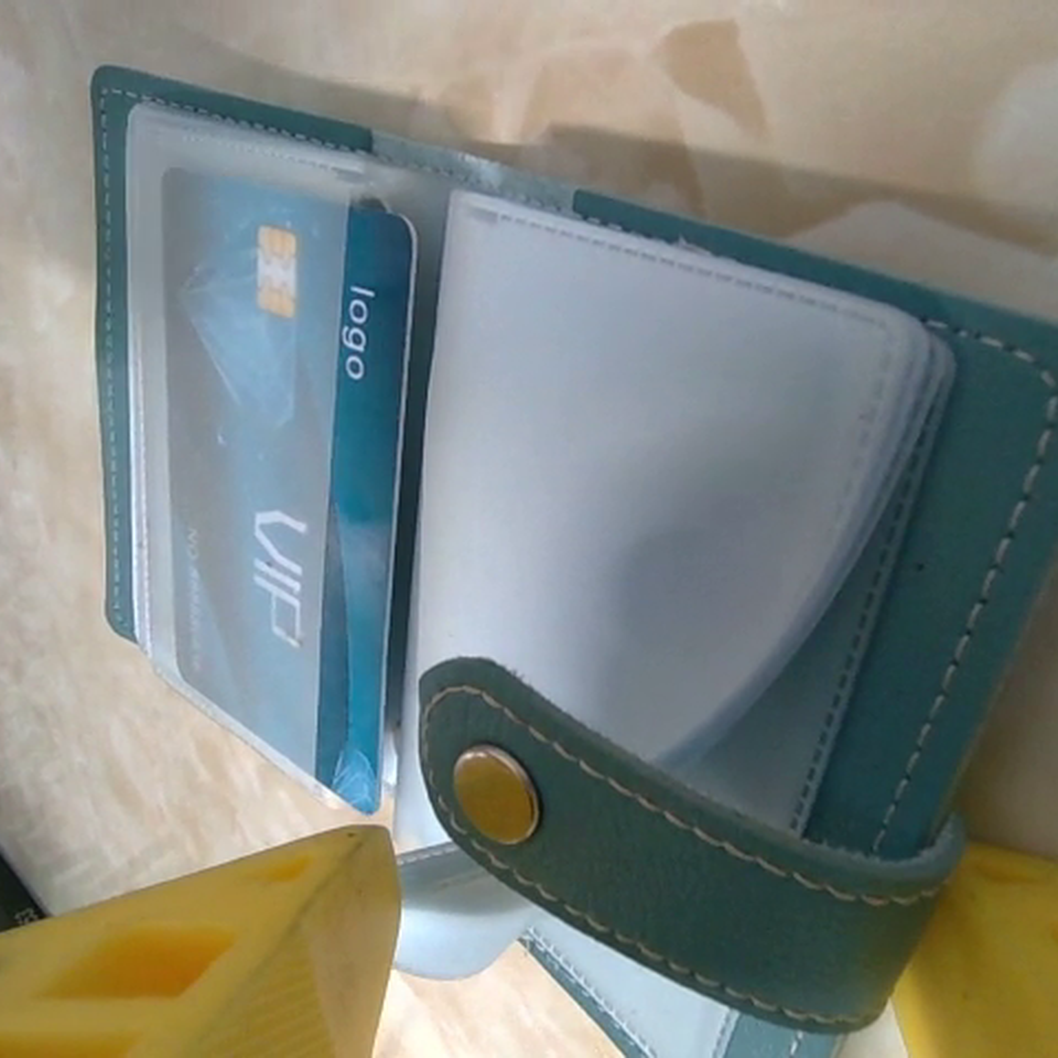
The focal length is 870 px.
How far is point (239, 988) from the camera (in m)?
0.061
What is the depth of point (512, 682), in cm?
7.8
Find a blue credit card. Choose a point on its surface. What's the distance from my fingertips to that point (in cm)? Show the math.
Where the fingertips would meet: pixel (645, 866), depth ≈ 9.3 cm
Blue credit card: pixel (289, 285), depth ≈ 11.4 cm
Ahead = object depth - fingertip depth = 11.4 - 9.3 = 2.1 cm
Right of the fingertips ≈ -4.7 cm
Down from the fingertips ≈ -6.9 cm
Distance = √(ahead² + right² + down²) = √(2.1² + (-4.7)² + (-6.9)²) = 8.6 cm
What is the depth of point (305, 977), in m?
0.070
